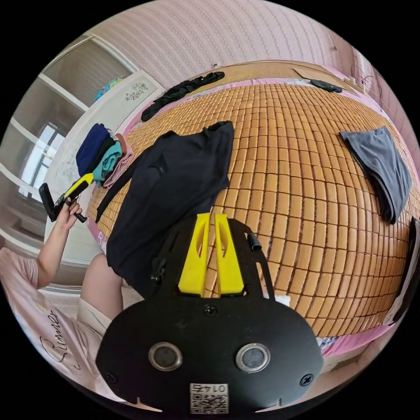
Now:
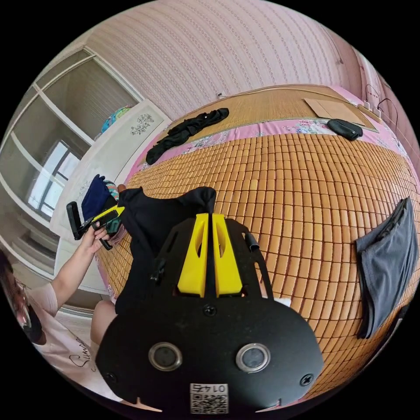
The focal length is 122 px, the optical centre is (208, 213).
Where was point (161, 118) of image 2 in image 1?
[155, 86]
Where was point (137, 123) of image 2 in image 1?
[131, 90]
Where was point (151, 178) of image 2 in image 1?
[148, 129]
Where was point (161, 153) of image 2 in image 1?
[158, 109]
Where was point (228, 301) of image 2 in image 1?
on the gripper
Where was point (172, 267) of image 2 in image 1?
on the gripper
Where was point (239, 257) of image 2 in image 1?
on the gripper
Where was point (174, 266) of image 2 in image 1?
on the gripper
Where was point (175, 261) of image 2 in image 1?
on the gripper
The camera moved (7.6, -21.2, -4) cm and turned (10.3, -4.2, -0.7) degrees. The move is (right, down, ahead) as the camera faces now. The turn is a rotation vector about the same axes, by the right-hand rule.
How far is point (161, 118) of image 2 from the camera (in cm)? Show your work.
Match in image 1: (155, 86)
Lens distortion: too large to triangulate
Depth by eye ≈ 162.6 cm
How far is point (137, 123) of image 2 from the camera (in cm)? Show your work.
Match in image 1: (131, 90)
Lens distortion: too large to triangulate
Depth by eye ≈ 135.8 cm
